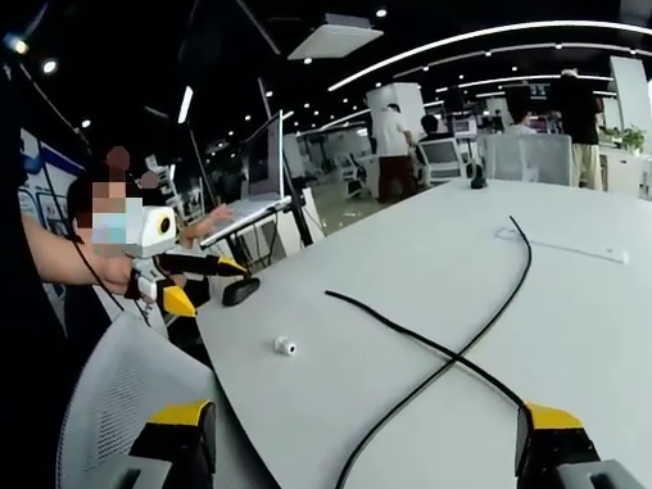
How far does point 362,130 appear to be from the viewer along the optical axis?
556.3 centimetres

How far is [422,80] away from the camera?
499.7cm

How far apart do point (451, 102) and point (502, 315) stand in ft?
12.270

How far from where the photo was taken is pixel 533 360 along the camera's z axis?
0.210m

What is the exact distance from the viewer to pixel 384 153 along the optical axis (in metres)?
3.646

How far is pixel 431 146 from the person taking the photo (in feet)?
8.637

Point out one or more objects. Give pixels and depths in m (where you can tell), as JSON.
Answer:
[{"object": "gland", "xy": [285, 344], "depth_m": 0.360}, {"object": "cable", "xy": [454, 357]}]

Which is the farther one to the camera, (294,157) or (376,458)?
(294,157)

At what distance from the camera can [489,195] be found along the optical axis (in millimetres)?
800

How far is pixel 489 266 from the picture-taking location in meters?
0.410

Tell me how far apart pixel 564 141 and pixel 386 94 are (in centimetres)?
484.9

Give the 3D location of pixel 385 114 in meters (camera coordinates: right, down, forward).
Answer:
(0.768, -1.819, 3.413)

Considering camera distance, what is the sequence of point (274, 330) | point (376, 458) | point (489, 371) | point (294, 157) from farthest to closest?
point (294, 157) > point (274, 330) > point (489, 371) > point (376, 458)

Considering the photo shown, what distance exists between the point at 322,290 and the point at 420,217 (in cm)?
40.9

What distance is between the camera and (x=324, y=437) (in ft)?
0.713

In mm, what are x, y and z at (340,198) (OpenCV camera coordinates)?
(268, -877, 5106)

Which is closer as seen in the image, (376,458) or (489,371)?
(376,458)

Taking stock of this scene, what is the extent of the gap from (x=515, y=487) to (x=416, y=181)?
380.6cm
